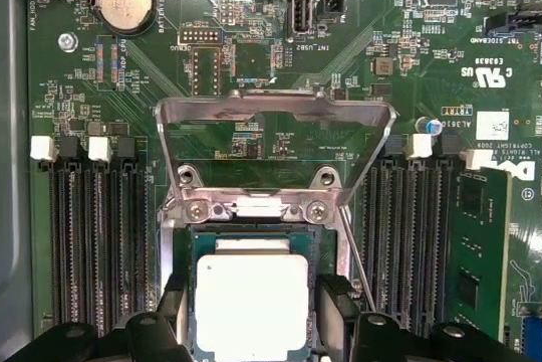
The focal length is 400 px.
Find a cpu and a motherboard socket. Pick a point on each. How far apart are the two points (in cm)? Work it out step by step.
Cpu: at (252, 302), depth ≈ 15.1 cm
Motherboard socket: at (257, 209), depth ≈ 15.5 cm
Difference in the image plane ≈ 3.5 cm
Depth difference = 15.5 − 15.1 = 0.4 cm
Distance = √(difference in the image plane² + depth difference²) = √(3.5² + 0.4²) = 3.5 cm
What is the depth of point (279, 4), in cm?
15.7
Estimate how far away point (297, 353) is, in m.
0.157
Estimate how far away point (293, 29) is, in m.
0.144
